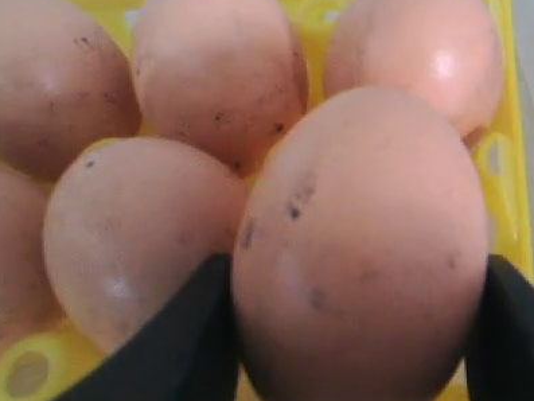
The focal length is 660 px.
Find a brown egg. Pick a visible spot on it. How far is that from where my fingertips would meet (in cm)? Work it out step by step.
Where the fingertips would meet: pixel (356, 302), depth ≈ 12.0 cm
Brown egg: pixel (359, 259), depth ≈ 8.9 cm
Forward = object depth - fingertip depth = 8.9 - 12.0 = -3.1 cm
Right of the fingertips ≈ 0.1 cm
Down from the fingertips ≈ -1.4 cm
Straight-line distance = √(forward² + right² + down²) = √((-3.1)² + 0.1² + (-1.4)²) = 3.4 cm
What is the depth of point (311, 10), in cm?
17.9
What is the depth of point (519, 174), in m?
0.15
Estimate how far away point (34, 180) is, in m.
0.16
